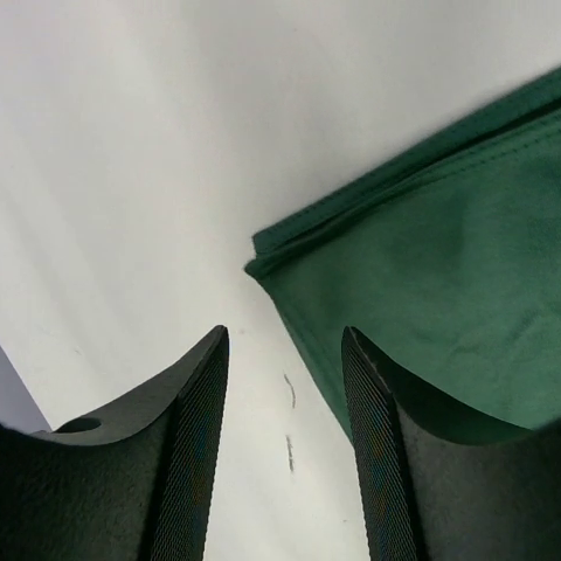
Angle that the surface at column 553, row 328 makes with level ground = 1°
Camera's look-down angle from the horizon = 54°
